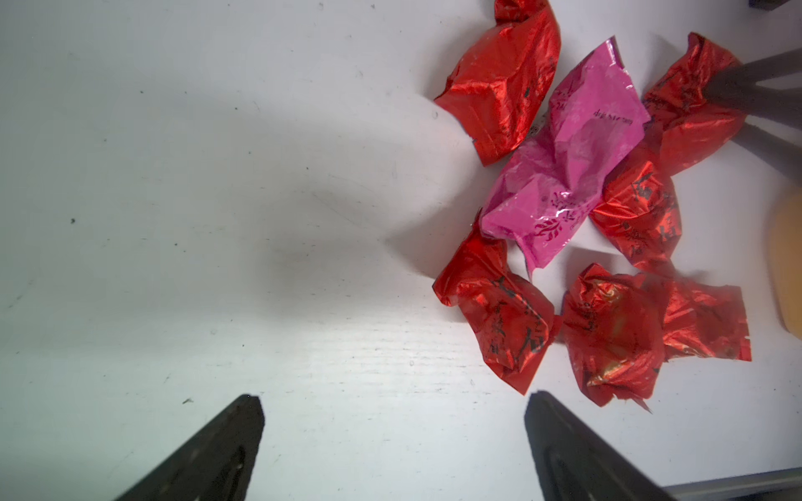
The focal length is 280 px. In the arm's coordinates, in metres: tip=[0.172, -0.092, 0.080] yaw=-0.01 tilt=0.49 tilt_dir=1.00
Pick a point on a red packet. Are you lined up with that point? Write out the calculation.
Red packet: pixel (508, 312)
Where the gripper would land: (364, 331)
Error right in the image ~ 0.071 m
Error up in the image ~ 0.015 m
Image right, in the arm's axes = (cos(yaw), sin(yaw)) = (cos(-0.01), sin(-0.01)) = (1.000, -0.010)
Image up, in the arm's axes = (-sin(yaw), cos(yaw)) = (0.010, 1.000)
Move = error right * image right + error up * image up = 0.071 * (1.000, -0.010) + 0.015 * (0.010, 1.000) = (0.071, 0.014) m
New position = tip + move = (0.172, -0.092) + (0.071, 0.014) = (0.243, -0.078) m
Distance to move = sqrt(0.071**2 + 0.014**2) = 0.072 m
Lined up (within 0.02 m)? 0.072 >= 0.02, so no
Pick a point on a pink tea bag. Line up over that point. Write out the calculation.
Pink tea bag: pixel (544, 197)
Where the gripper would land: (364, 331)
Error right in the image ~ 0.086 m
Error up in the image ~ 0.071 m
Image right, in the arm's axes = (cos(yaw), sin(yaw)) = (cos(-0.01), sin(-0.01)) = (1.000, -0.010)
Image up, in the arm's axes = (-sin(yaw), cos(yaw)) = (0.010, 1.000)
Move = error right * image right + error up * image up = 0.086 * (1.000, -0.010) + 0.071 * (0.010, 1.000) = (0.087, 0.070) m
New position = tip + move = (0.172, -0.092) + (0.087, 0.070) = (0.259, -0.022) m
Distance to move = sqrt(0.087**2 + 0.070**2) = 0.112 m
Already lined up (within 0.02 m)? 0.112 >= 0.02, so no
